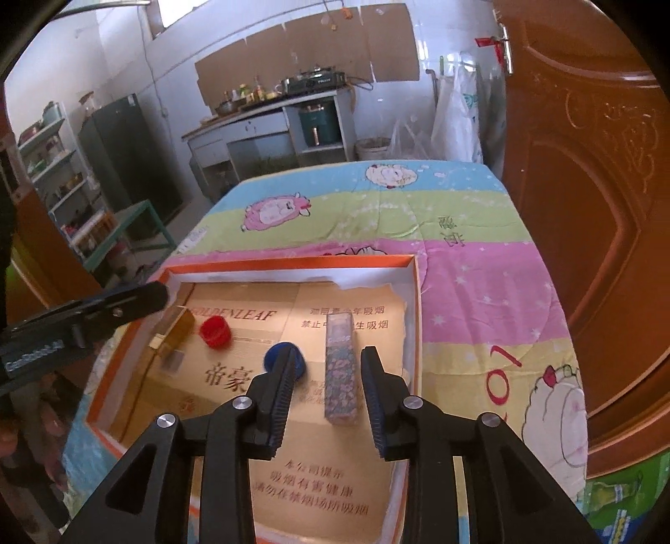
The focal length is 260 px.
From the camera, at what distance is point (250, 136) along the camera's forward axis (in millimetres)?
1449

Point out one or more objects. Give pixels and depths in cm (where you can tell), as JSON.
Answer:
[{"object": "gold box", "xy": [173, 334], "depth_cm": 23.0}, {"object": "patterned gloss box", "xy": [342, 368], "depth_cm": 16.3}, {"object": "blue cap", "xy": [274, 354]}]

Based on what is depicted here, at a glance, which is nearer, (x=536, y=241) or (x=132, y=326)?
(x=132, y=326)

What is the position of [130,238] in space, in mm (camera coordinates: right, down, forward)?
(-2079, -501, 2058)

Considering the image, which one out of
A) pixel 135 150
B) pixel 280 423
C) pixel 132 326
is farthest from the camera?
pixel 135 150

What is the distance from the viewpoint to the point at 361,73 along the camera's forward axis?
4.511 feet

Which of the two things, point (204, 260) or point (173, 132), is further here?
point (173, 132)

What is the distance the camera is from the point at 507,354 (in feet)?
0.534

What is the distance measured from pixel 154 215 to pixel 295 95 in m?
1.130

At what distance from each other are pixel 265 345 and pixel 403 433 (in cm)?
16.5

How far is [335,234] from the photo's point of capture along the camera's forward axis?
311 millimetres

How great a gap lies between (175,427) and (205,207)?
2585mm

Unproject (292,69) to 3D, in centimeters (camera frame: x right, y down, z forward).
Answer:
(-28.8, -164.6, 142.6)

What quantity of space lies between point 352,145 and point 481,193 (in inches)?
57.66

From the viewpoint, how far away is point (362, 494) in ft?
0.397

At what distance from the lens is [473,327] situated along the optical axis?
0.614 feet

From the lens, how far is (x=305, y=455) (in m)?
0.145

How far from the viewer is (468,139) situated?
37.88 inches
